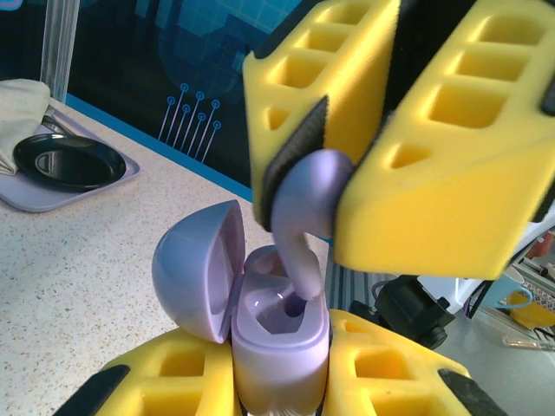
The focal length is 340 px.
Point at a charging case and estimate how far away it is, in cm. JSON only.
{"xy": [220, 295], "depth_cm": 6.9}
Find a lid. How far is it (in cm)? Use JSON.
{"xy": [199, 256], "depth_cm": 6.4}
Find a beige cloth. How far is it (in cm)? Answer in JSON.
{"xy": [23, 97], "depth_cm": 56.5}
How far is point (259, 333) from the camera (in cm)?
6.4
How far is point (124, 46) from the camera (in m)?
0.686
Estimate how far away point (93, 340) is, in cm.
34.2
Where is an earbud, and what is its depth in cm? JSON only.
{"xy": [309, 192], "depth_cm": 5.6}
